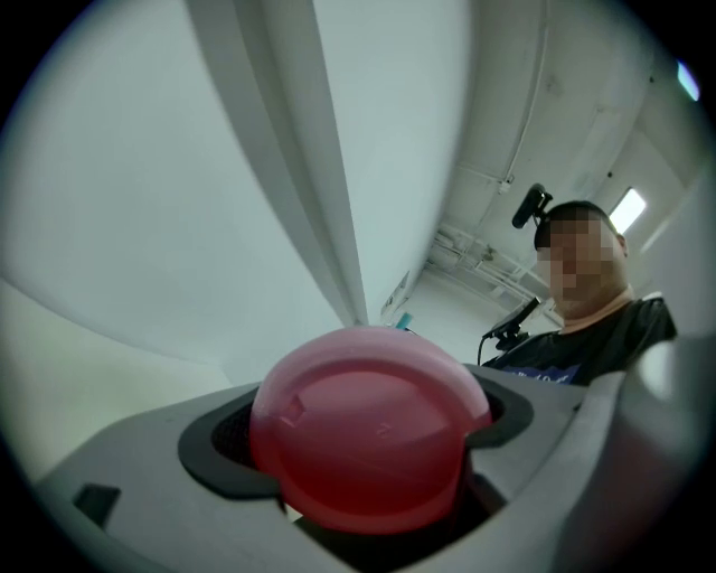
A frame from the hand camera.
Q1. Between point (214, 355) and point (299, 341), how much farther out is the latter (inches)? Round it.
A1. 20in.

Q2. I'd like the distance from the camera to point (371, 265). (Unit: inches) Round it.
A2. 35in.

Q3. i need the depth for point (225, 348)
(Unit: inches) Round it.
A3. 21in.

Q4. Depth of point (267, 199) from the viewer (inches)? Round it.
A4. 17in.

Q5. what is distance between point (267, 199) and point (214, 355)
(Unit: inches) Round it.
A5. 24in.

